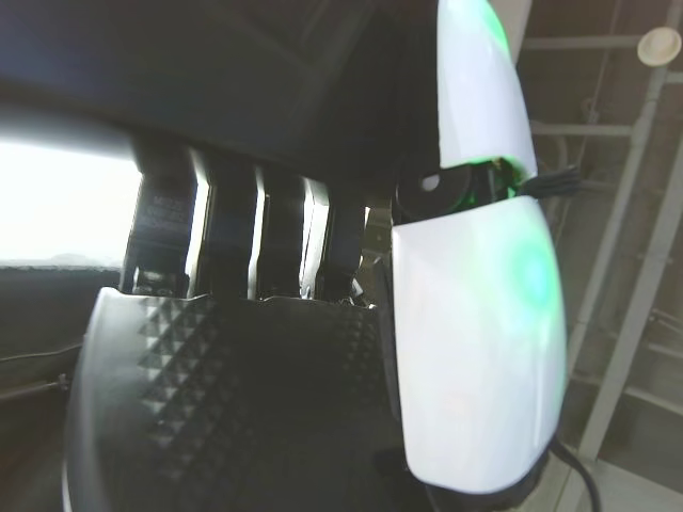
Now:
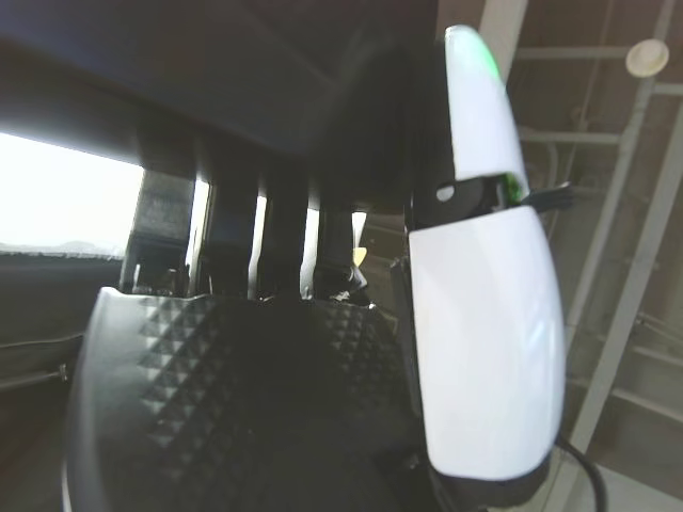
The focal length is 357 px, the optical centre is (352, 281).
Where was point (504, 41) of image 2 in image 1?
[512, 29]
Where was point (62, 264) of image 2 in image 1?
[57, 275]
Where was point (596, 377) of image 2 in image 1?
[608, 374]
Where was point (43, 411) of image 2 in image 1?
[42, 421]
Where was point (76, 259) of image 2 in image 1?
[68, 271]
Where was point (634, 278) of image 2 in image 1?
[647, 274]
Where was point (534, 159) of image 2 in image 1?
[542, 153]
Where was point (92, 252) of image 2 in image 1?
[83, 264]
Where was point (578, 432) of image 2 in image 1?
[590, 431]
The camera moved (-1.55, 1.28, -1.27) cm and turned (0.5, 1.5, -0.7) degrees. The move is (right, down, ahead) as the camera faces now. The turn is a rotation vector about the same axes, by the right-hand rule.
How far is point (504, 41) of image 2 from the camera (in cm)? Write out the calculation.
In image 1: (512, 29)
Lens distortion: too large to triangulate
Estimated depth ≈ 171.8 cm
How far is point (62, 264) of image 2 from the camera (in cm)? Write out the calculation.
In image 1: (57, 275)
Lens distortion: too large to triangulate
Estimated depth ≈ 38.0 cm
